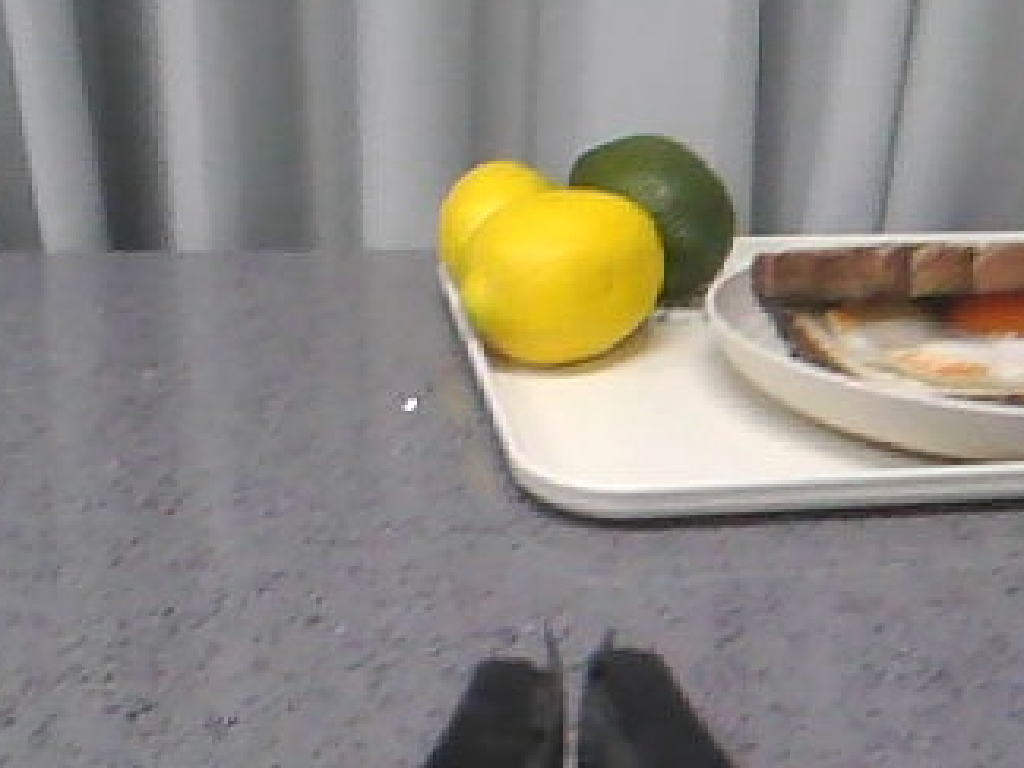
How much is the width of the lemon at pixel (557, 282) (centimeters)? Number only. 7.4
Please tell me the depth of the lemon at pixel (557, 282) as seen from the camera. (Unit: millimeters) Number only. 539
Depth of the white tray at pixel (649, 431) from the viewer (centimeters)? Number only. 51.3
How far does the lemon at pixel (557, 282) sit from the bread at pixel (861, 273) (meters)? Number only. 0.104
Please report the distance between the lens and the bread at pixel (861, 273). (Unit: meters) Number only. 0.510
